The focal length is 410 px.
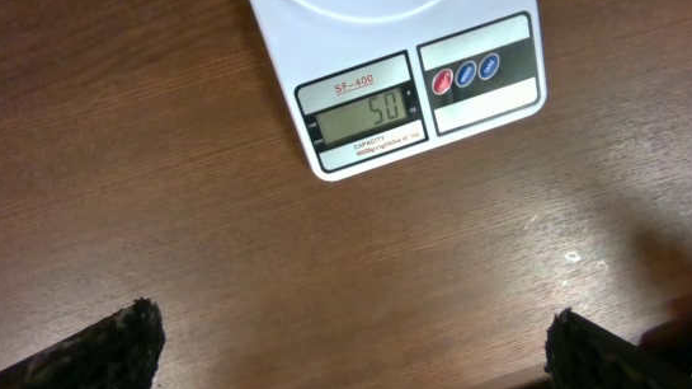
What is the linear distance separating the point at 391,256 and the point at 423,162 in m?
0.070

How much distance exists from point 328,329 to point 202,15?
0.224m

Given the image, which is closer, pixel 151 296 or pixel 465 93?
pixel 465 93

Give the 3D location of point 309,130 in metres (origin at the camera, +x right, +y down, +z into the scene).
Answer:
(-0.021, -0.038, 0.243)

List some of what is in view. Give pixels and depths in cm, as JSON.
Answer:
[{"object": "scale", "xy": [392, 70], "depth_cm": 23.4}]

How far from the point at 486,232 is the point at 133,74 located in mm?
250

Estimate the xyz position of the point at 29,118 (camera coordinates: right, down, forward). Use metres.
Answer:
(-0.189, -0.045, 0.251)

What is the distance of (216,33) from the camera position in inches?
9.59

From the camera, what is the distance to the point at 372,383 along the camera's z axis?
31.9 cm

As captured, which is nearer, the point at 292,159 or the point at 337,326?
the point at 292,159

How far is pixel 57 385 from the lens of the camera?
6.6 cm

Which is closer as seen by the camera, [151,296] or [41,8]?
[41,8]

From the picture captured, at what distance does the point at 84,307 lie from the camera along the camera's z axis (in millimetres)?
287

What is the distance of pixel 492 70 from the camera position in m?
0.239

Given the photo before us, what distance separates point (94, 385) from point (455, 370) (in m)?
0.295

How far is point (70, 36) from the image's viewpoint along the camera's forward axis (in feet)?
0.788

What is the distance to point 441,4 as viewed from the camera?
0.223 m

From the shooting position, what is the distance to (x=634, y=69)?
262 millimetres
